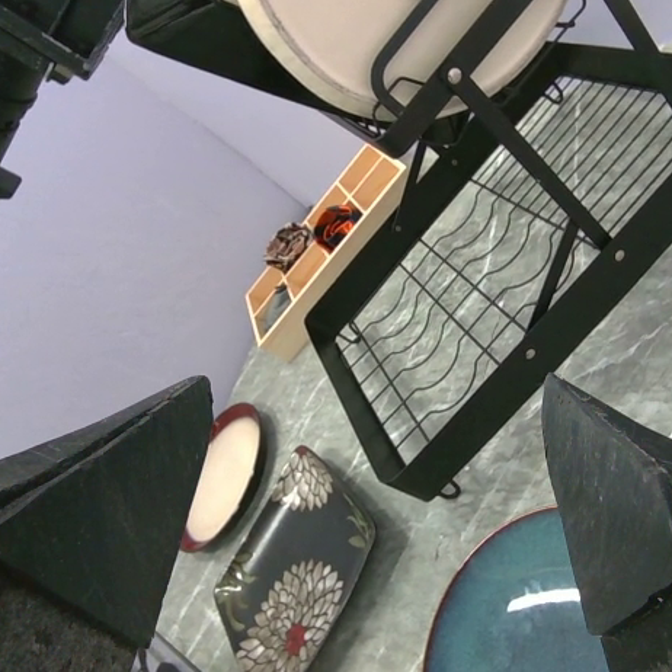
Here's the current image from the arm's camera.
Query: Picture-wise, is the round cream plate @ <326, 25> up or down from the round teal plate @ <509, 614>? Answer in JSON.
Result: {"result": "up"}
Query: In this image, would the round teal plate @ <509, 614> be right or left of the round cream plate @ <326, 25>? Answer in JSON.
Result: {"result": "right"}
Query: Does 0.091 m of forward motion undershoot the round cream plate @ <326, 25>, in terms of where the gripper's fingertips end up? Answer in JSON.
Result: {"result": true}
